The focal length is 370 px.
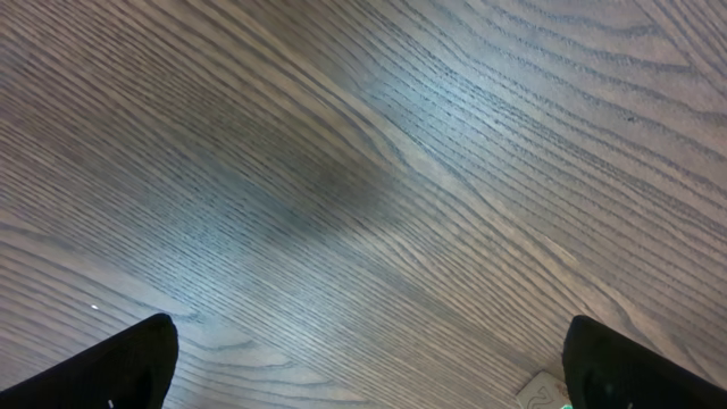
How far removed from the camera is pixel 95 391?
64 mm

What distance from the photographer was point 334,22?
0.596 ft

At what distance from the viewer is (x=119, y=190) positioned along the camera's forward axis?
0.658ft

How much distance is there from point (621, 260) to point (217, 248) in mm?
255

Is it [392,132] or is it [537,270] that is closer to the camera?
[392,132]

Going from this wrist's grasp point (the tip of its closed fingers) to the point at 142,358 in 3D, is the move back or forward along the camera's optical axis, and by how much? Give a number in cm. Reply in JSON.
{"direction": "back", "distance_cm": 2.0}

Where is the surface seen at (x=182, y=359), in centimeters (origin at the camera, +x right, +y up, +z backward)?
(-4.6, -3.8, -9.1)

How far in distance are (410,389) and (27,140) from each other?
0.273 metres

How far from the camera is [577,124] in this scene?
20.7cm

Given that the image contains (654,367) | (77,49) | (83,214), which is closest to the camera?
(654,367)

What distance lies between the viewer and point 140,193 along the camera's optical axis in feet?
0.662

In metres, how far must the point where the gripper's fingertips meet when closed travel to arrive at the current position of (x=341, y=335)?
0.155

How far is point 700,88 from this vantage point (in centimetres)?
20.5

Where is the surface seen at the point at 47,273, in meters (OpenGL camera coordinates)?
(-0.186, -0.039, -0.213)

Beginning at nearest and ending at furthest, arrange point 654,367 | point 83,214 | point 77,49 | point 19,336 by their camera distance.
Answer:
point 654,367, point 77,49, point 83,214, point 19,336

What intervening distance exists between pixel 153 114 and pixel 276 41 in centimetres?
7.4

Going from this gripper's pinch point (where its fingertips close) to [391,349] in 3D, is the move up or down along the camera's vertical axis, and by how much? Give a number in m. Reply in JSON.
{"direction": "down", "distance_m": 0.063}

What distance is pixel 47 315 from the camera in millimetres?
222

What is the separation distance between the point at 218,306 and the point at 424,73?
183mm

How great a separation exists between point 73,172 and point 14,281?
0.080 metres

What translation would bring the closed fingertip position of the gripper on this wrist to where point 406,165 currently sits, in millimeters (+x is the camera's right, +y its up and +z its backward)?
(23, 56, -112)

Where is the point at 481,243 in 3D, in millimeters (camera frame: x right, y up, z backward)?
(71, -23, -226)

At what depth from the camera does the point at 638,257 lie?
23.8 cm

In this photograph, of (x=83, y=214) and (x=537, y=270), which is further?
(x=537, y=270)

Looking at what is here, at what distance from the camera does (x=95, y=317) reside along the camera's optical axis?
22.4 cm

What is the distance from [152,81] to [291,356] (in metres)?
0.182
